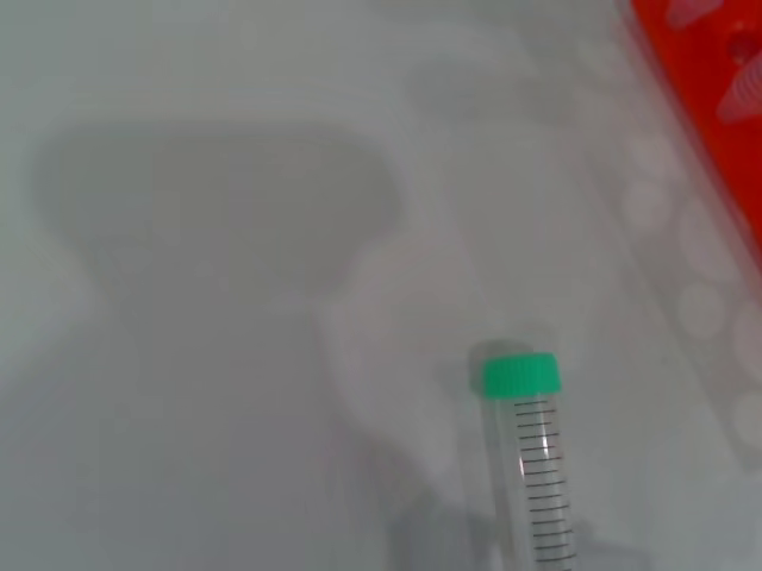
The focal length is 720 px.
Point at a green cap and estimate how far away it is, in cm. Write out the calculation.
Position in the image: (514, 375)
Edges: (483, 380), (558, 371)
Span in the image = sqrt((558 - 483)^2 + (380 - 371)^2) = 76 px
Actual span: about 2.1 cm
Distance from the camera = focal length * actual span / span in the image = 720 * 2.1 / 76 = 19.9 cm
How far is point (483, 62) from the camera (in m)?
0.243
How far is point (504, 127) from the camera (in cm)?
23.8
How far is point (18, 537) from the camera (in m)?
0.193
